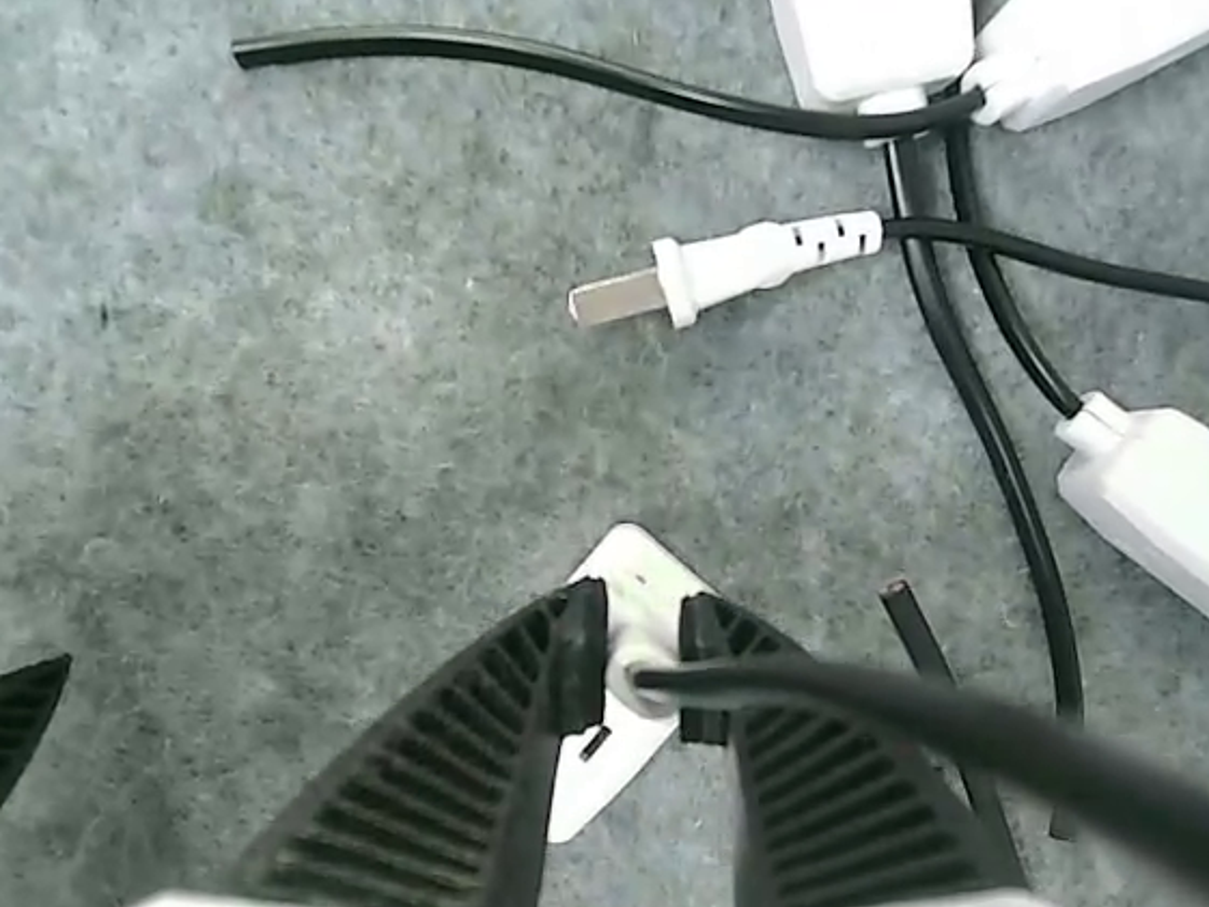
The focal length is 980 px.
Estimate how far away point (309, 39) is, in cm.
19.2
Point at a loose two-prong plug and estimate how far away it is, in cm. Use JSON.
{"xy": [733, 268], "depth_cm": 16.9}
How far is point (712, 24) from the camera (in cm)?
19.0
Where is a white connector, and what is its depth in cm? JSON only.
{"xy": [636, 561], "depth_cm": 18.7}
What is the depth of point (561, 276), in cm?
19.6
